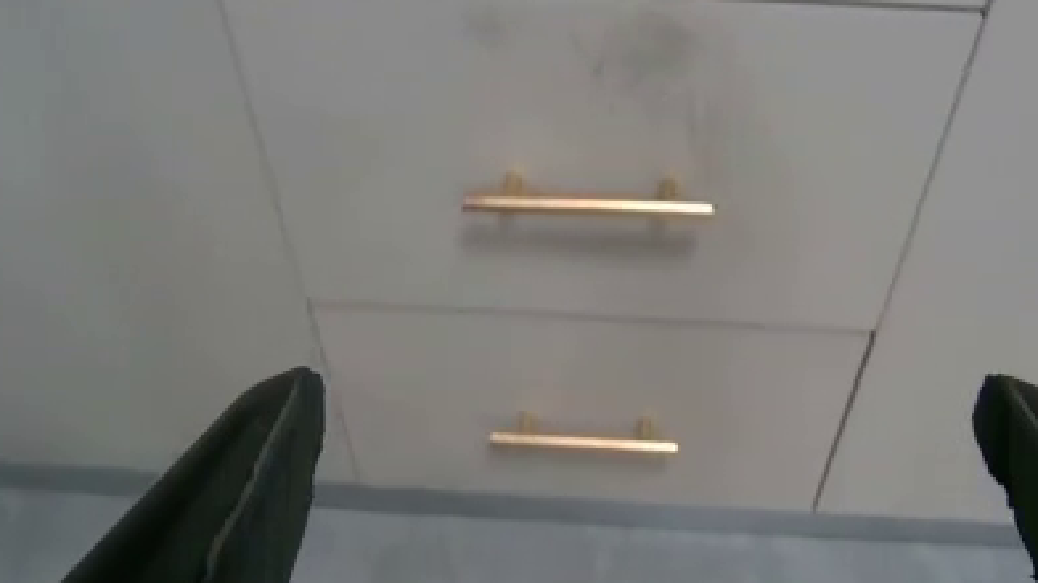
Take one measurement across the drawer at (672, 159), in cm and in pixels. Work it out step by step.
True size ≈ 39.3 cm
Edge pixels: (263, 139), (924, 172)
Size in pixels = √((924 − 263)² + (172 − 139)²) = 662 px
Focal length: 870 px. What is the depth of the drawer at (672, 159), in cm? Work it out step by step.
Depth = focal length × true size / size in pixels = 870 × 39.3 / 662 = 51.6 cm
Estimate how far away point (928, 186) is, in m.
0.519
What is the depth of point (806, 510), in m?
0.790
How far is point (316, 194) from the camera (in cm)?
54.1
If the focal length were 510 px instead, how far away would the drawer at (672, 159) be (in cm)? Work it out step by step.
Depth = focal length × true size / size in pixels = 510 × 39.3 / 662 = 30.3 cm
